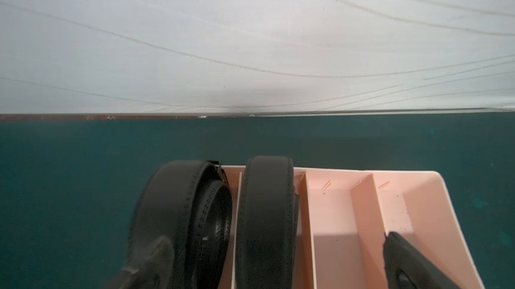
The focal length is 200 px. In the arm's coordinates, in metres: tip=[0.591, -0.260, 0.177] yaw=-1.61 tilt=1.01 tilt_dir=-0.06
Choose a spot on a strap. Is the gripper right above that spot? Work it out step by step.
Strap: at (270, 202)
Spot straight below the gripper: (269, 255)
Error right in the picture: about 0.000 m
Error up in the picture: about 0.028 m
Picture right, in the arm's axes = (cos(yaw), sin(yaw)) = (cos(-1.61), sin(-1.61)) = (-0.039, -0.999)
Picture up, in the arm's axes = (-sin(yaw), cos(yaw)) = (0.999, -0.039)
Move = error right * picture right + error up * picture up = 0.000 * (-0.039, -0.999) + 0.028 * (0.999, -0.039) = (0.028, -0.001) m
New position = tip + move = (0.591, -0.260) + (0.028, -0.001) = (0.619, -0.261) m
Length of the move = sqrt(0.028^2 + (-0.001)^2) = 0.028 m
Lined up (within 0.02 m)? 0.028 >= 0.02, so no
